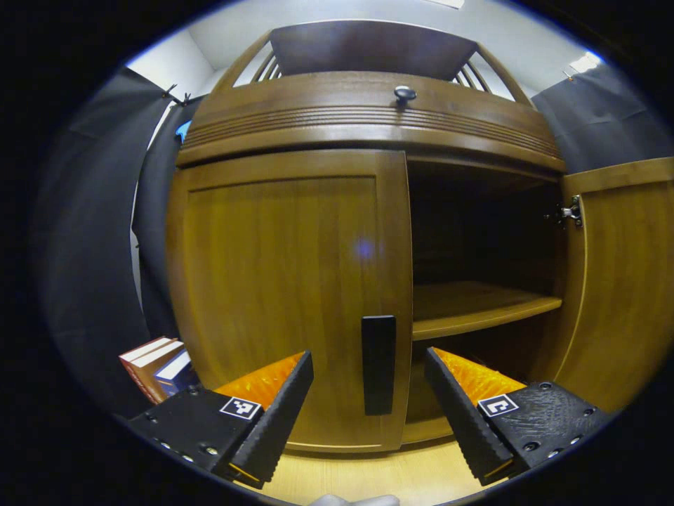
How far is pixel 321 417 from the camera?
0.21m

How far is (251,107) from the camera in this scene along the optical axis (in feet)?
0.65

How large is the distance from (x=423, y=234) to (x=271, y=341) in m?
0.45

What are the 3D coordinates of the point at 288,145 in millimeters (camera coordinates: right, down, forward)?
(-51, -119, 196)

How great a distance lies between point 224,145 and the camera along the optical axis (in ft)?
0.65

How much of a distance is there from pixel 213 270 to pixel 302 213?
0.362ft

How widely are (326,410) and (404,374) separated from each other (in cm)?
11.0

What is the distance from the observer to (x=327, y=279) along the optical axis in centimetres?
19.9

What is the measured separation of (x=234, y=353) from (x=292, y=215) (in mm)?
178

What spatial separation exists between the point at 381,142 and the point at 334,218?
0.323 ft

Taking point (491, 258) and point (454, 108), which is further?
point (491, 258)

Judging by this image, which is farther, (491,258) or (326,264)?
(491,258)

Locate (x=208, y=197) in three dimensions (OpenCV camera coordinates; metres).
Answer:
(-0.135, -0.064, 0.199)

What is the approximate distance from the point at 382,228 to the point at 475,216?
39.3 centimetres

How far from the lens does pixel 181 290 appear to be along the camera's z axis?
0.20 metres

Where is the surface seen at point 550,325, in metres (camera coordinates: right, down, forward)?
(0.322, 0.129, 0.211)

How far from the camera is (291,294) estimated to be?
0.659 ft

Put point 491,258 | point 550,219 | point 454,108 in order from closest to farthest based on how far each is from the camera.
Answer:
point 454,108 → point 550,219 → point 491,258

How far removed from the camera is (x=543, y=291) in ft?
0.78

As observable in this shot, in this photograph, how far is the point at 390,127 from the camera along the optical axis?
0.629 ft

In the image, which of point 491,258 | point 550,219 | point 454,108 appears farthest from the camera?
point 491,258

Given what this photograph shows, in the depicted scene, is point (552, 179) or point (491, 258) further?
point (491, 258)

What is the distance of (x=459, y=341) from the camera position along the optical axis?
50.7cm
